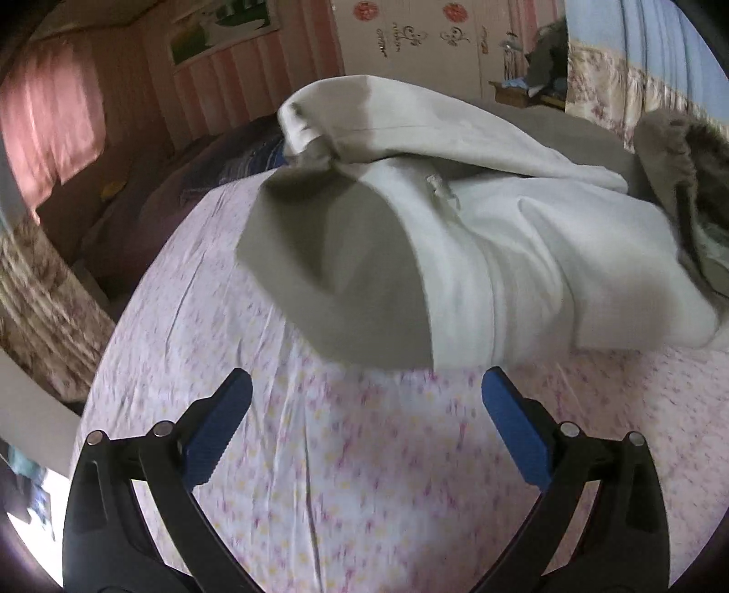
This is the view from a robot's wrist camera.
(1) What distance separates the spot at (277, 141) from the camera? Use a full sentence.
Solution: The range from the camera to the spot at (277, 141) is 131.5 cm.
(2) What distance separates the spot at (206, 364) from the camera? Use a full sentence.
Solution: The range from the camera to the spot at (206, 364) is 16.5 cm.
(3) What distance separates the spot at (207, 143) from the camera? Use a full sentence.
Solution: The range from the camera to the spot at (207, 143) is 201.9 cm.
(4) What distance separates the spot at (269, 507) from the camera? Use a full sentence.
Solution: The range from the camera to the spot at (269, 507) is 10.0 cm.
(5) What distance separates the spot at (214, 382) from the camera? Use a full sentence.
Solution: The range from the camera to the spot at (214, 382) is 15.4 cm.
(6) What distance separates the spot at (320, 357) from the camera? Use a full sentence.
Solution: The range from the camera to the spot at (320, 357) is 16.0 cm.
